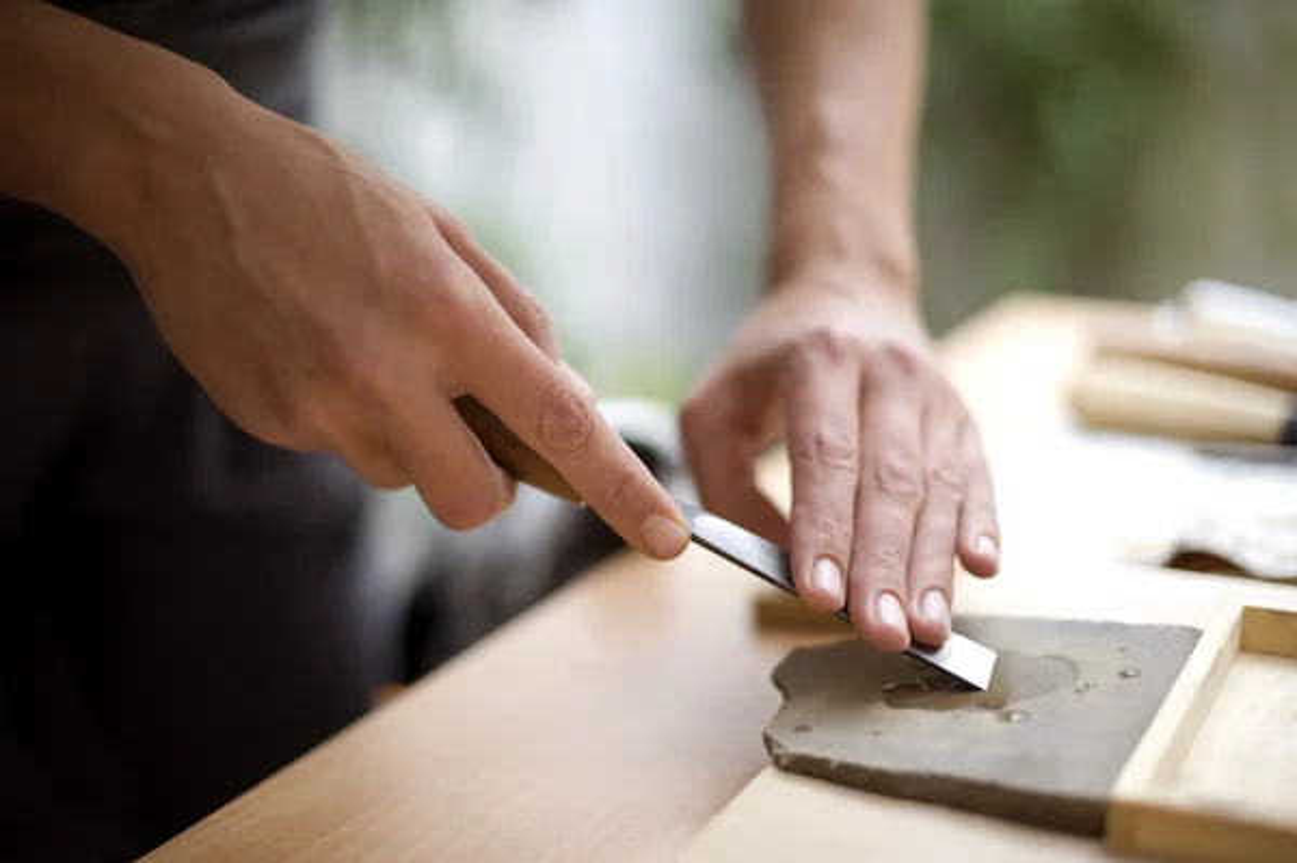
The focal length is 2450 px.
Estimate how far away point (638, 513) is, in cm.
68.0
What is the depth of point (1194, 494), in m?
0.858
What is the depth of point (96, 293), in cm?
83.6
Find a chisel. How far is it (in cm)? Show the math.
Position in the image: (710, 539)
Edge pixels: (459, 409), (991, 673)
Span in pixels = sqrt((991 - 459)^2 + (673 - 409)^2) = 594 px
Real span ≈ 17.0 cm
Depth = focal length * real span / span in pixels = 2450 * 17.0 / 594 = 70.1 cm
